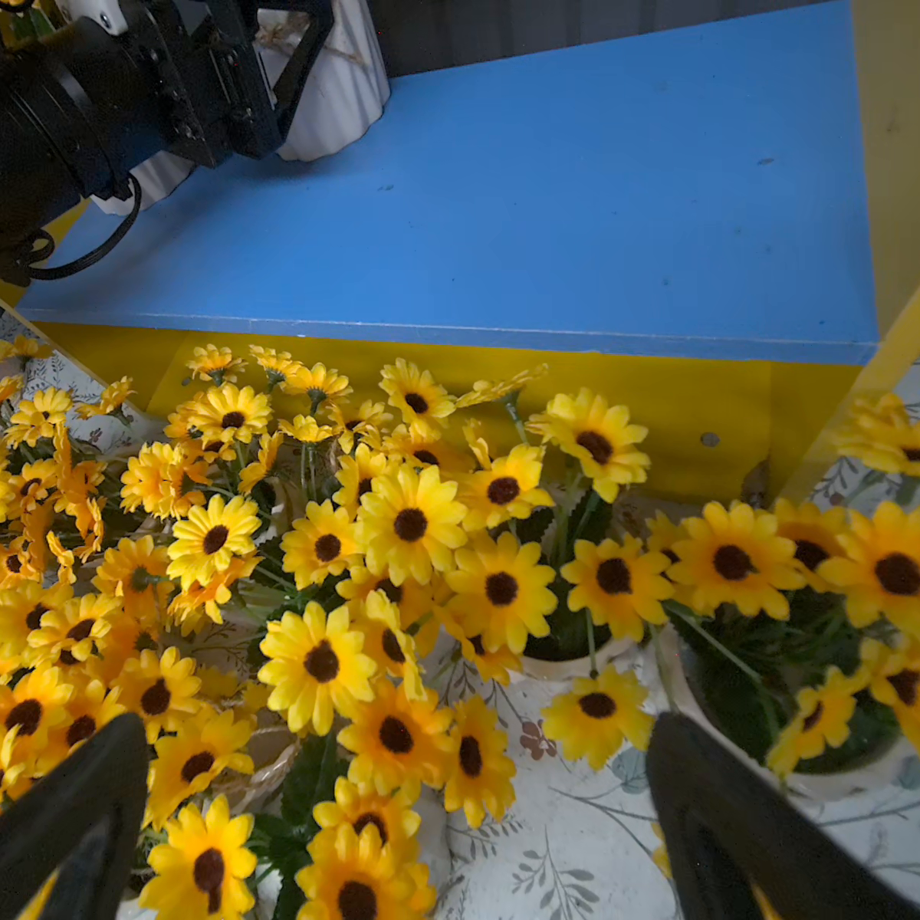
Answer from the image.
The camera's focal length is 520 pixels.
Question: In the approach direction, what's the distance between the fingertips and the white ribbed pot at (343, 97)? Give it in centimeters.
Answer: 31.1 centimeters

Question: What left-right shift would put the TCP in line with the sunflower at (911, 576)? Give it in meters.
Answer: Right by 0.139 meters

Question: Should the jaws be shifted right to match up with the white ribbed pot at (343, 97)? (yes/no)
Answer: No

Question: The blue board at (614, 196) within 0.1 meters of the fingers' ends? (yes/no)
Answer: No

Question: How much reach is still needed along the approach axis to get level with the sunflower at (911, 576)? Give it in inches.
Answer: 2.0 inches

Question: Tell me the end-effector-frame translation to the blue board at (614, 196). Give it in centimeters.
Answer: Right by 9.6 centimeters, up by 7.9 centimeters, forward by 20.6 centimeters

